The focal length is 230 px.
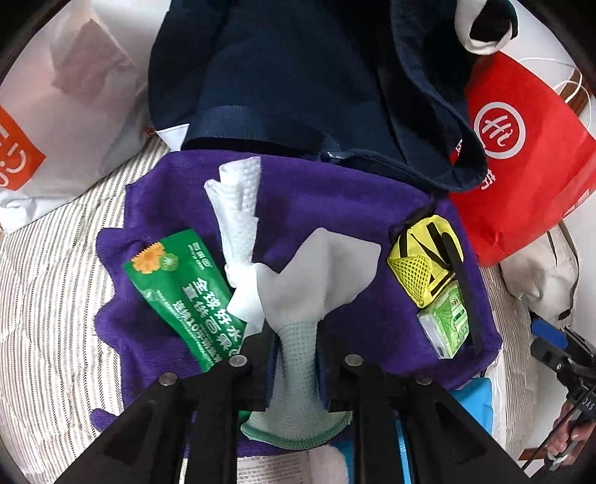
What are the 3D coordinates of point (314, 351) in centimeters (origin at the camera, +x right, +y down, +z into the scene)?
(0.9, 4.0, 9.2)

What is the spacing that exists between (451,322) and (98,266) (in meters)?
0.308

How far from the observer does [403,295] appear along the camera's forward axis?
19.3cm

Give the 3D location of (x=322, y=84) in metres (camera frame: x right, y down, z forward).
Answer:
(0.029, -0.182, 0.188)

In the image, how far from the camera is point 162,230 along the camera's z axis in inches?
5.03

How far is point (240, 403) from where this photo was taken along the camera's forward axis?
6.2cm

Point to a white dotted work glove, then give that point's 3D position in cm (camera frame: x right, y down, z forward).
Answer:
[317,268], at (1.0, 0.5, 10.4)

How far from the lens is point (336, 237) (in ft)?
0.355

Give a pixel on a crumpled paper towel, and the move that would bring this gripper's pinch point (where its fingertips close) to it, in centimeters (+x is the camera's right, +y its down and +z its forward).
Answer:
[238,209], offset (-2.9, -6.1, -1.4)

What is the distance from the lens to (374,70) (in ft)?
0.577

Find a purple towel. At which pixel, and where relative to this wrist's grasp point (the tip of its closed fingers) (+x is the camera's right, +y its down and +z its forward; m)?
[335, 209], offset (0.039, -0.081, 0.080)

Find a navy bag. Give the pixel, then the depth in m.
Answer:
(291, 75), 0.173 m

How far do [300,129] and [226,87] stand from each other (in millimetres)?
83

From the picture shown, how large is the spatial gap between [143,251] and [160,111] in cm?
14.3

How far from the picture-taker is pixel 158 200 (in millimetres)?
135

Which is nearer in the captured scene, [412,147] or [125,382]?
[125,382]

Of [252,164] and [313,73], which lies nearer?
[252,164]

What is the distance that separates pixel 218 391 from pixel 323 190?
18.3cm

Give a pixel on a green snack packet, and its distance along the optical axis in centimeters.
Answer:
(186, 294), 11.9 centimeters

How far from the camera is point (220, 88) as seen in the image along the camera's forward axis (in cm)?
15.9

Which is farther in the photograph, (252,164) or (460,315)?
(460,315)

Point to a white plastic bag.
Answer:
[63, 123]

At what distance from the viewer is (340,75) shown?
0.181 meters
